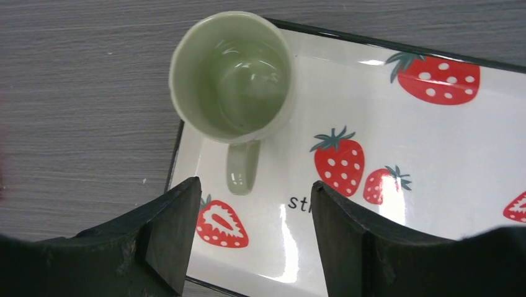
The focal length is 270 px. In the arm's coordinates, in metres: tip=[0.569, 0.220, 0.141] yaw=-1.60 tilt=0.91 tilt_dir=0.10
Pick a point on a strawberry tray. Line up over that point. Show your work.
Strawberry tray: at (404, 129)
Spot straight below the gripper: (274, 173)
Gap right in the image ≈ 0.119 m
Gap up in the image ≈ 0.041 m
Image right, in the arm's axes = (cos(yaw), sin(yaw)) = (cos(-1.60), sin(-1.60)) = (-0.029, -1.000)
Image up, in the arm's axes = (-sin(yaw), cos(yaw)) = (1.000, -0.029)
Move = gap right * image right + gap up * image up = 0.119 * (-0.029, -1.000) + 0.041 * (1.000, -0.029) = (0.038, -0.120) m
Goal = tip + move = (0.569, 0.220) + (0.038, -0.120) = (0.607, 0.100) m
Distance to move = sqrt(0.038^2 + (-0.120)^2) = 0.126 m
Lined up already (within 0.02 m)? 0.126 >= 0.02, so no
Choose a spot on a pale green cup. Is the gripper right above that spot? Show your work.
Pale green cup: at (231, 67)
Spot straight below the gripper: (274, 173)
Gap right in the image ≈ -0.040 m
Gap up in the image ≈ 0.102 m
Image right, in the arm's axes = (cos(yaw), sin(yaw)) = (cos(-1.60), sin(-1.60)) = (-0.029, -1.000)
Image up, in the arm's axes = (-sin(yaw), cos(yaw)) = (1.000, -0.029)
Move = gap right * image right + gap up * image up = -0.040 * (-0.029, -1.000) + 0.102 * (1.000, -0.029) = (0.103, 0.037) m
Goal = tip + move = (0.569, 0.220) + (0.103, 0.037) = (0.672, 0.257) m
Distance to move = sqrt(0.103^2 + 0.037^2) = 0.109 m
Lined up (within 0.02 m)? 0.109 >= 0.02, so no
